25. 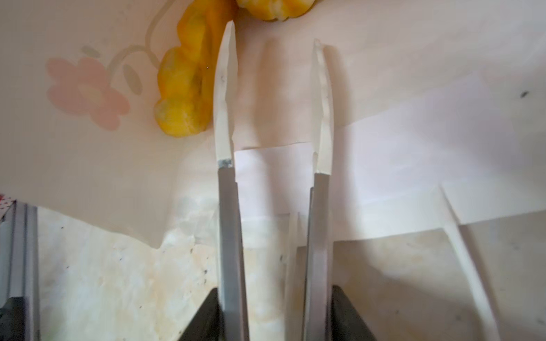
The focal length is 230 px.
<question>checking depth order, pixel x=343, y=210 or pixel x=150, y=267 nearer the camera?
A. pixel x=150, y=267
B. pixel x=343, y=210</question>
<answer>B.</answer>
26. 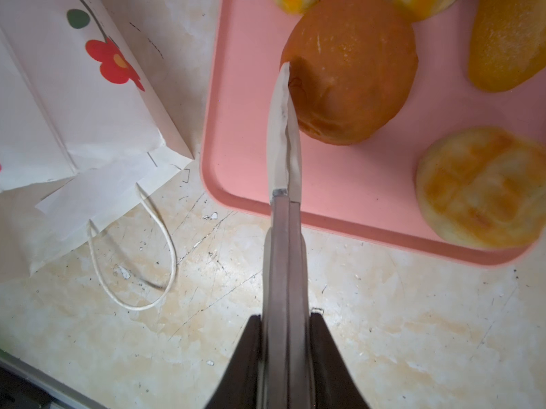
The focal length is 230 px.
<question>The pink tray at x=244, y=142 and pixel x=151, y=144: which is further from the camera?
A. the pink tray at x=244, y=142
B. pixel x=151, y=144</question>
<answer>A.</answer>
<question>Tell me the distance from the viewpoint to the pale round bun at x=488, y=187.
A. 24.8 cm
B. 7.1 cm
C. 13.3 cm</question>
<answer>C.</answer>
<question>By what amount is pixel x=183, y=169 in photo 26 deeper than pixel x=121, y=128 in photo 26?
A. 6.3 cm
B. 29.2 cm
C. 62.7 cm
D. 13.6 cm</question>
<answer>A.</answer>
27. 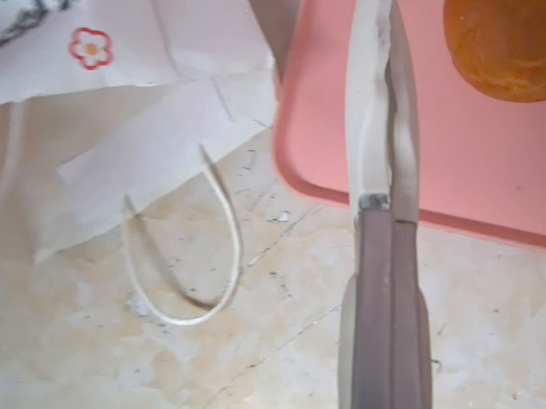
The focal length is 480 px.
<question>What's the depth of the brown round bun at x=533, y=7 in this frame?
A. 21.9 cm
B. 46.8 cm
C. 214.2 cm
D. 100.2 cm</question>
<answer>A.</answer>
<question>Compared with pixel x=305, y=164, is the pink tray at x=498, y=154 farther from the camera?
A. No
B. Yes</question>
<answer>A.</answer>
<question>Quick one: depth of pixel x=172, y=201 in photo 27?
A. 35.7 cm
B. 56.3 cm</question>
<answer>A.</answer>
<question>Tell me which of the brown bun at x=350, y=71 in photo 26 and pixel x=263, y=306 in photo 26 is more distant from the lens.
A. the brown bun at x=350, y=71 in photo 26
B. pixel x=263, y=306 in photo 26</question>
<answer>A.</answer>
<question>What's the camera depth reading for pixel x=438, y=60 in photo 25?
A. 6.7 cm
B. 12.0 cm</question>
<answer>B.</answer>
